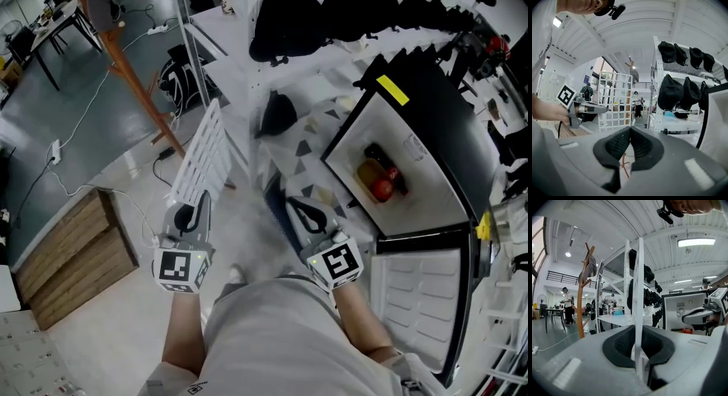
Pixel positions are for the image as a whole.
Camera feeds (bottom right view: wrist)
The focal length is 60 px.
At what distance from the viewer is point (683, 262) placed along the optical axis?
174.9 centimetres

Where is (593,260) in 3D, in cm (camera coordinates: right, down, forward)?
(-29.4, -29.5, 37.6)

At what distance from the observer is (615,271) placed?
3.542ft

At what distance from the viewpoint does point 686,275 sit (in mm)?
2645

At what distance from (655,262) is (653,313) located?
222.6 centimetres

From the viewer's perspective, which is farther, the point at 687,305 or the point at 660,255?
the point at 660,255

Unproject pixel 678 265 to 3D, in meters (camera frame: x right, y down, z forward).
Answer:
(2.323, -1.589, 2.019)

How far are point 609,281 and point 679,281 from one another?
4.80 meters

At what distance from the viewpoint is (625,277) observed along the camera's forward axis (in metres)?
0.48

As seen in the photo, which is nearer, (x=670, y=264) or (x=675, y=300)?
(x=675, y=300)

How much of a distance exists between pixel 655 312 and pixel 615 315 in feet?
2.49

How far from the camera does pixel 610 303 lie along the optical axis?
87.4 cm

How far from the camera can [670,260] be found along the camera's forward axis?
1.82 meters

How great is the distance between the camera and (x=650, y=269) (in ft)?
2.72

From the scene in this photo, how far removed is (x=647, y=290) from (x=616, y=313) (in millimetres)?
580

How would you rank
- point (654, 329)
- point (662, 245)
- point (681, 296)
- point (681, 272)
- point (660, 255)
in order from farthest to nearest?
point (681, 272) → point (660, 255) → point (662, 245) → point (681, 296) → point (654, 329)

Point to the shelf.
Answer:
(638,292)

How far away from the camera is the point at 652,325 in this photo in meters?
0.89
